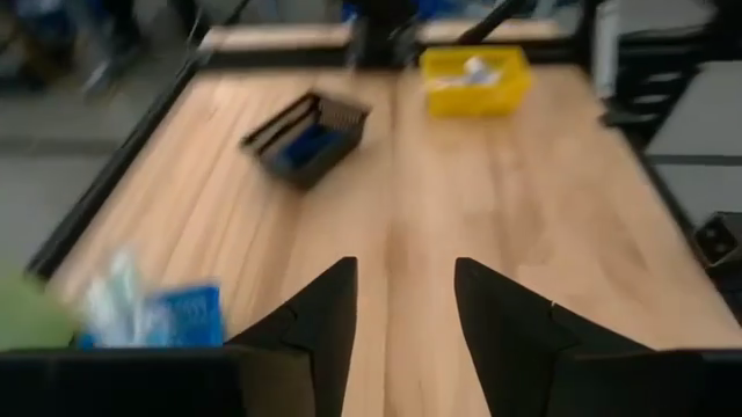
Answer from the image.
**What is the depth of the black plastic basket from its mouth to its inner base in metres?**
0.040 metres

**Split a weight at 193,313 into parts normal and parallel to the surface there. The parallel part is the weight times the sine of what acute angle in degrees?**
35 deg

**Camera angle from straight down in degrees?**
41 deg

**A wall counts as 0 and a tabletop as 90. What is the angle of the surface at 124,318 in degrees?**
73 deg

